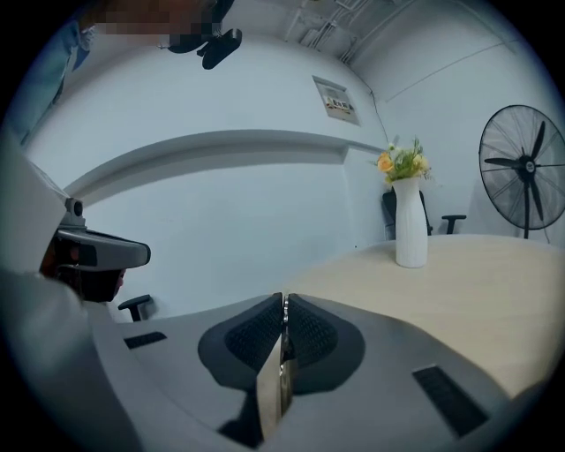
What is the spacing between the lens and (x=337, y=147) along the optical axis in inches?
42.66

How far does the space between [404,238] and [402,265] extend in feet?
0.27

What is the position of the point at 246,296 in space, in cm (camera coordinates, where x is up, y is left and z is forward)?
(-49.6, 26.7, 83.5)

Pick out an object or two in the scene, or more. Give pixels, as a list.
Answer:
- clip (274, 388)

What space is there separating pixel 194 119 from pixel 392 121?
6.591ft

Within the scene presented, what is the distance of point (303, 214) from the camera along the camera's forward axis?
3.224 feet

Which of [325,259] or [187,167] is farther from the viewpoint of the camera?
[325,259]

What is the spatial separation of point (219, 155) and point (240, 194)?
0.31 metres

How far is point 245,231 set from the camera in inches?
32.99

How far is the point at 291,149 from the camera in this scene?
3.139ft

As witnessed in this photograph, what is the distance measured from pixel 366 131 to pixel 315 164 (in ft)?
2.45

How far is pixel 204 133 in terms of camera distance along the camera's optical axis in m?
0.60

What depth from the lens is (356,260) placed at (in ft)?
1.47

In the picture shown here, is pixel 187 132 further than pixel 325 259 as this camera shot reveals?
No

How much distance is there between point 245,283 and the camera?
0.83 m

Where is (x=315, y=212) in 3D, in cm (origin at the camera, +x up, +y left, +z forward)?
(9.8, -23.8, 102.0)

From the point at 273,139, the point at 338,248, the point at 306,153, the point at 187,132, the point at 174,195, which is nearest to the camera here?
the point at 187,132

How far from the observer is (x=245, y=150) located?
0.84 metres
